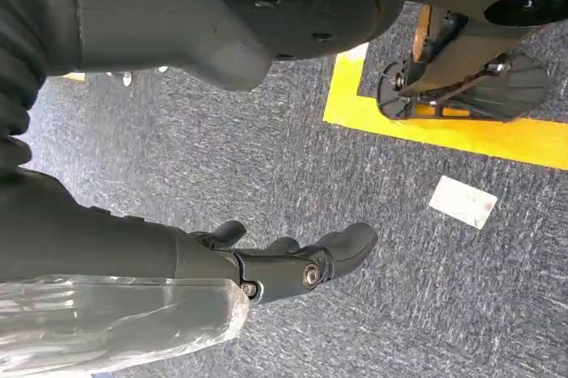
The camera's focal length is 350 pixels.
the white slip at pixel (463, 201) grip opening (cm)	5
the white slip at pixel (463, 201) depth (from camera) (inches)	21
